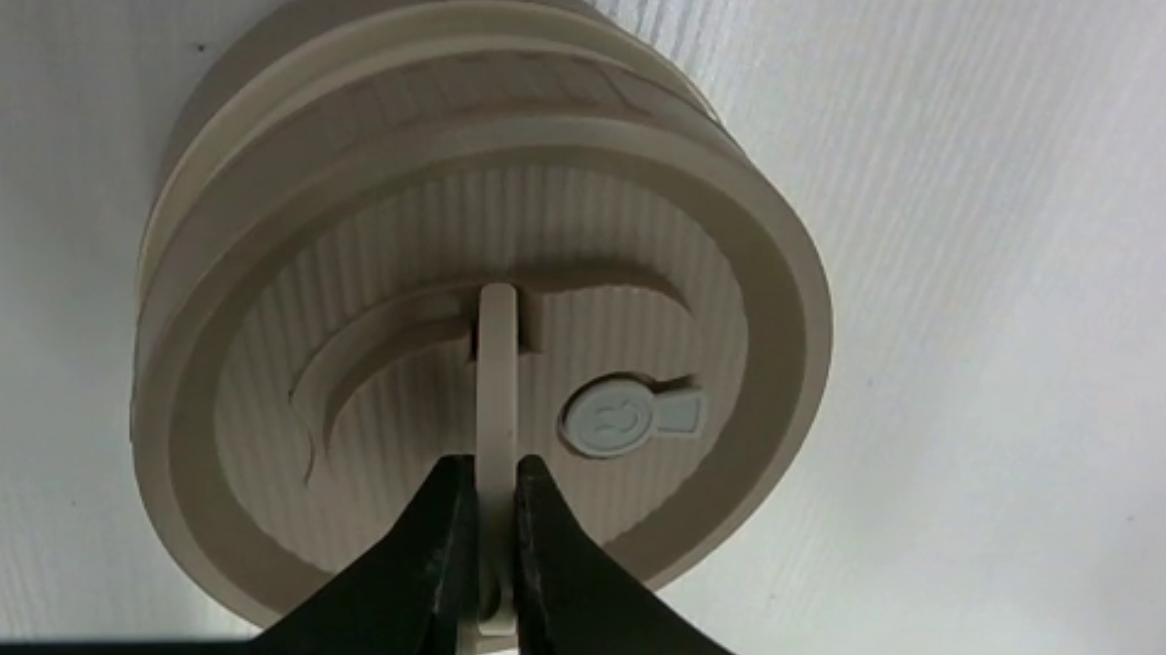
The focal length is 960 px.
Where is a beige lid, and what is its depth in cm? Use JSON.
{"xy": [426, 135], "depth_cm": 12.2}
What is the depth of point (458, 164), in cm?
12.6
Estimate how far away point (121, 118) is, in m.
0.18
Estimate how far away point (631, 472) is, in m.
0.17
